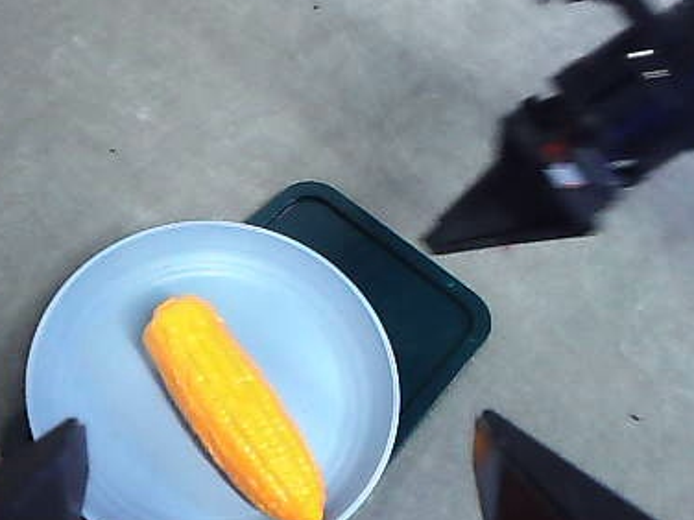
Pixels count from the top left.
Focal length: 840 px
Q: Direction to move the plate @ (155, 495) so it's aligned with the gripper (right/left, image frame)?
1) right
2) left
A: 1) right
Q: If the robot's other arm moved the corn into line with this gripper, toward which side of the image would it move it?
1) left
2) right
A: 2) right
Q: Please state whether the plate @ (155, 495) is down or up from the corn in the image frame.
1) down
2) up
A: 1) down
